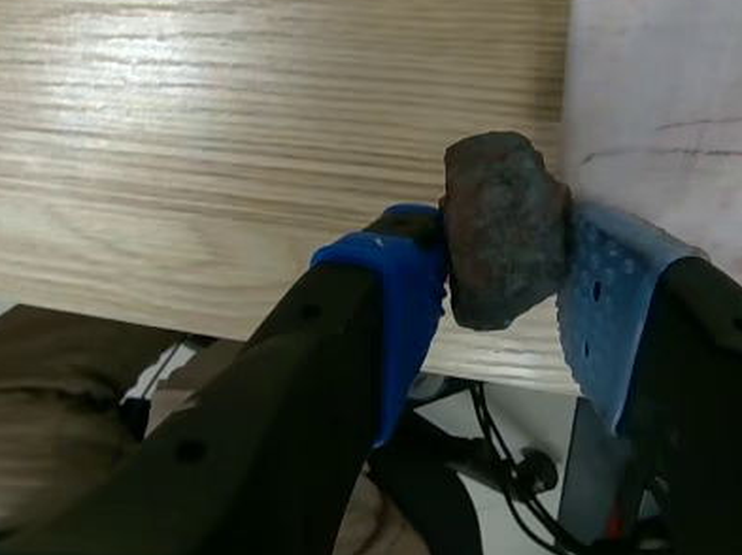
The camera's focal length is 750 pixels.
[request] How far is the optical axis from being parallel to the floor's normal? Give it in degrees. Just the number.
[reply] 45
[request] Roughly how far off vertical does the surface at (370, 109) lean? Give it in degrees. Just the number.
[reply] 90
